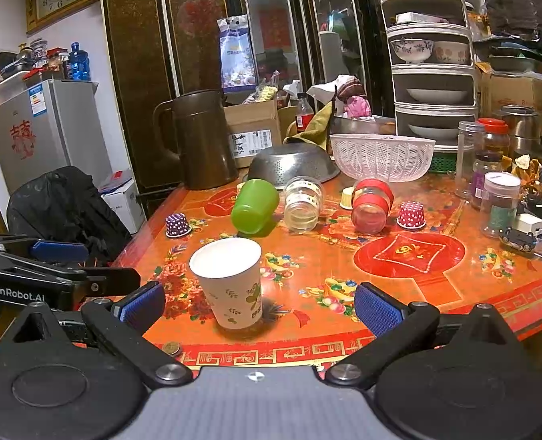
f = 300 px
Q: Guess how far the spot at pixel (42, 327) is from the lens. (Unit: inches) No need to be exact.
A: 3 in
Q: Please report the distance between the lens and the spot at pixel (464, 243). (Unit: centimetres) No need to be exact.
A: 37 cm
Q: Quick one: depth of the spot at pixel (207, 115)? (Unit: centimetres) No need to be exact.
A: 71 cm
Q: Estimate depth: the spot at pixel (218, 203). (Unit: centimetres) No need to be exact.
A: 66 cm
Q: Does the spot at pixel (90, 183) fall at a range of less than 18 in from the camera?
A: No
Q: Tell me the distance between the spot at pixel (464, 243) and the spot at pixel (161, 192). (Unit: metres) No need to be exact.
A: 1.37 m
